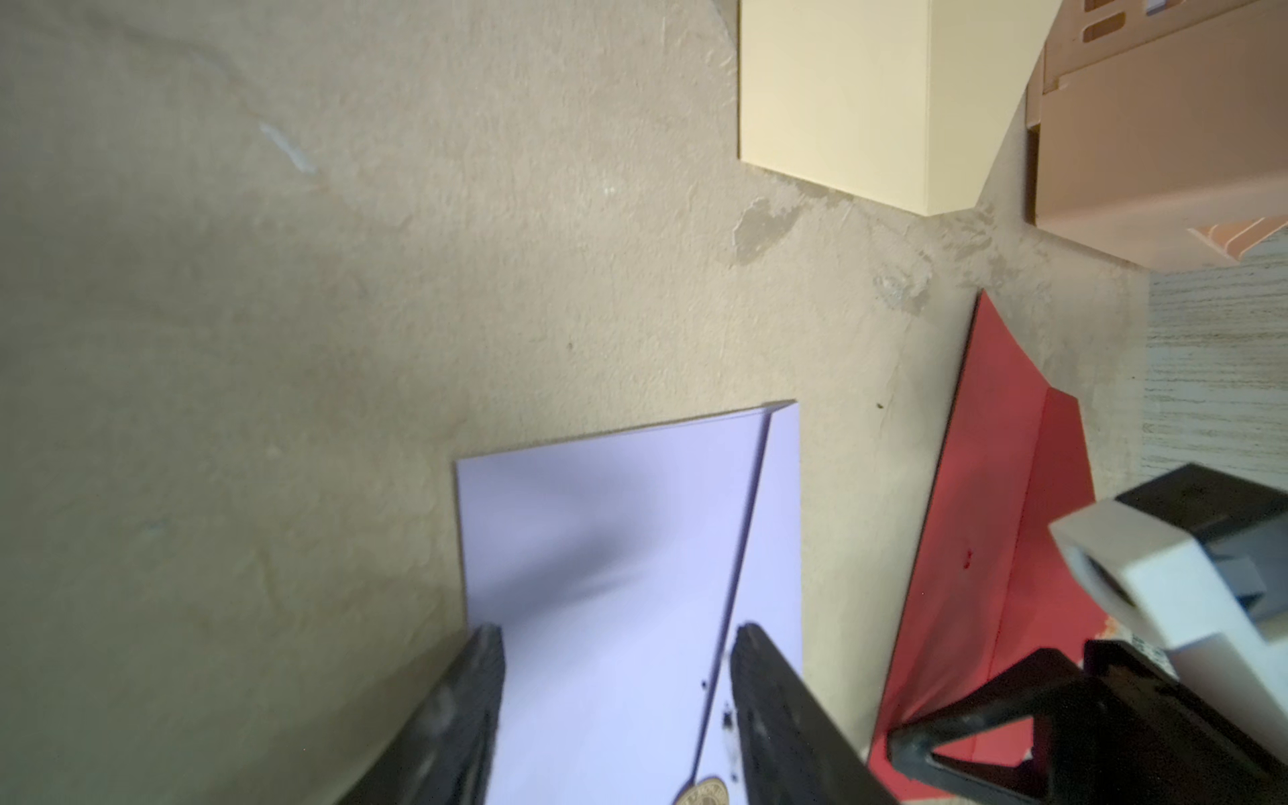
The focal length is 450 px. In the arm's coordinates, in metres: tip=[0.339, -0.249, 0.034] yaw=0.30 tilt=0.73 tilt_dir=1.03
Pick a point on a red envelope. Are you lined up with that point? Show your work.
Red envelope: at (995, 602)
Where the gripper would land if lowered vertically: (583, 610)
Error right in the picture: about 0.257 m
Error up in the picture: about -0.063 m
Picture right, in the arm's axes = (cos(yaw), sin(yaw)) = (cos(0.30), sin(0.30)) = (0.955, 0.296)
Picture up, in the arm's axes = (-sin(yaw), cos(yaw)) = (-0.296, 0.955)
Move = error right * picture right + error up * picture up = 0.257 * (0.955, 0.296) + (-0.063) * (-0.296, 0.955) = (0.264, 0.016) m
New position = tip + move = (0.339, -0.249) + (0.264, 0.016) = (0.603, -0.233) m
Length of the move = sqrt(0.264^2 + 0.016^2) = 0.264 m
Lined up (within 0.02 m)? 0.264 >= 0.02, so no
